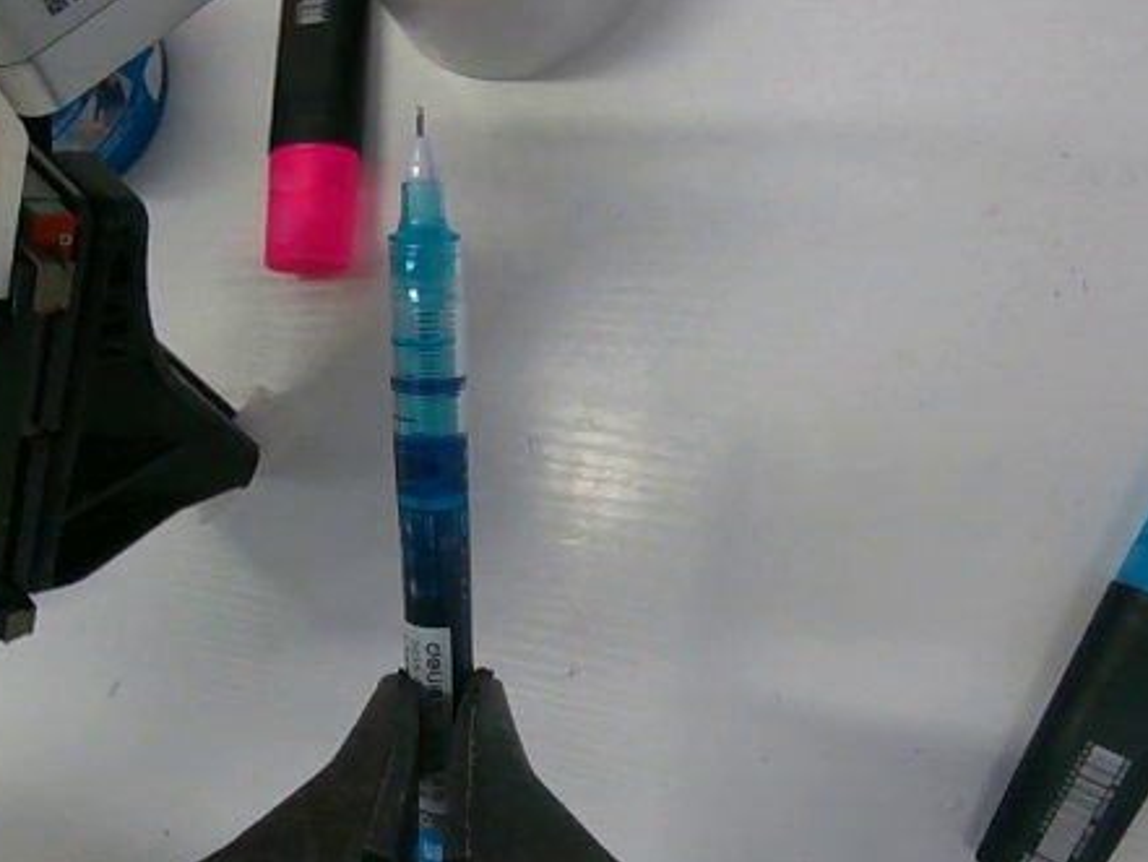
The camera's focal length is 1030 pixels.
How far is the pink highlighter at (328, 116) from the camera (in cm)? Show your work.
Actual size ≈ 2.5 cm
Edges: (274, 113), (362, 118)
Apparent size = √((362 − 274)² + (118 − 113)²) = 88 px
Distance = focal length × actual size / apparent size = 1030 × 2.5 / 88 = 29.3 cm
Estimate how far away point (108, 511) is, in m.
0.250
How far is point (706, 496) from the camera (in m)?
0.264
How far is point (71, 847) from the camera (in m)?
0.324
